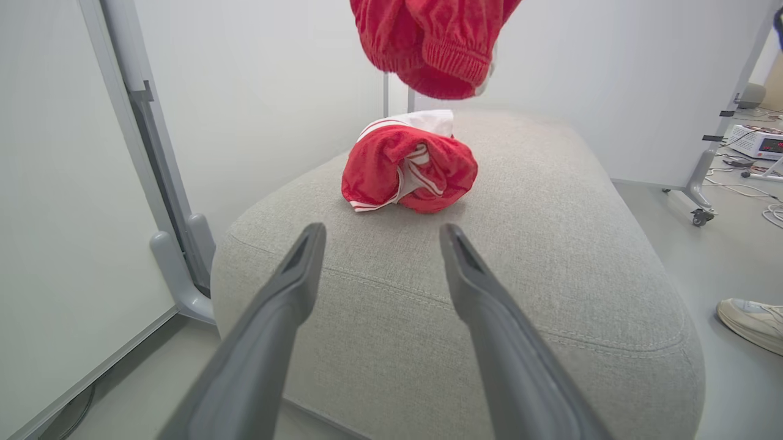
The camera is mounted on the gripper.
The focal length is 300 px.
(1) Does the clothing at 411,167 fit in 3.3 inches of space side to side?
Solution: no
